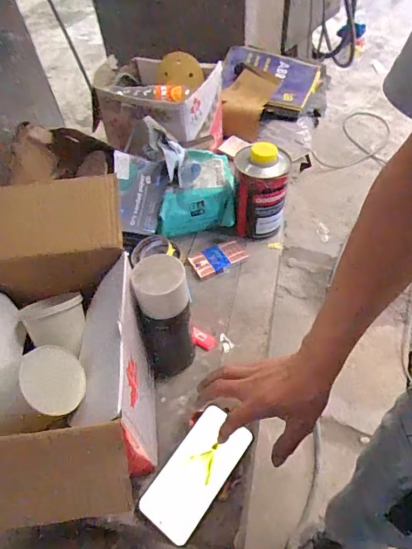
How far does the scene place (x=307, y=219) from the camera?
1.747 meters

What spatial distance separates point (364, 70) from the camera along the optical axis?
249.6 cm

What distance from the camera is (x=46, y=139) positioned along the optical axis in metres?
0.608

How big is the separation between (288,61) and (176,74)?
1.437 ft

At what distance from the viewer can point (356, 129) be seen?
220.3 cm

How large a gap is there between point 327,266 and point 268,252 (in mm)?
1036

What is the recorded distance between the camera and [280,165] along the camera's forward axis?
66.2cm

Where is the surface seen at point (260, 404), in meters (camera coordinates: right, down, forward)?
(0.063, 0.150, 0.449)

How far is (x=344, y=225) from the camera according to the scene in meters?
1.755

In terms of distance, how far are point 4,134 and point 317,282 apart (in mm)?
1342

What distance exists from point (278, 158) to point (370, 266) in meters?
0.306

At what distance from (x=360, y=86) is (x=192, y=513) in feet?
8.577

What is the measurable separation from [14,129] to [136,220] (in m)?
0.227

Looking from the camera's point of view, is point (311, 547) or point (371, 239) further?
point (311, 547)

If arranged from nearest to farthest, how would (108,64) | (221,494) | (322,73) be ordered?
(221,494) → (108,64) → (322,73)

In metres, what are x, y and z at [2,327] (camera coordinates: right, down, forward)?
(-0.250, 0.065, 0.476)

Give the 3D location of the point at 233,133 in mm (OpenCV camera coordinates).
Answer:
(66, -343, 942)

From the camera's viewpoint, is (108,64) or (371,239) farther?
(108,64)

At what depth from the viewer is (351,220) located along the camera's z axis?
1.770 metres

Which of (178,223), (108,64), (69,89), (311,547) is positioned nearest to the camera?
(178,223)

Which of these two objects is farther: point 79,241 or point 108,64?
point 108,64

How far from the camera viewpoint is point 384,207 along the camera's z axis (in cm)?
41.0

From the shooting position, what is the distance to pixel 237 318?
2.100 feet
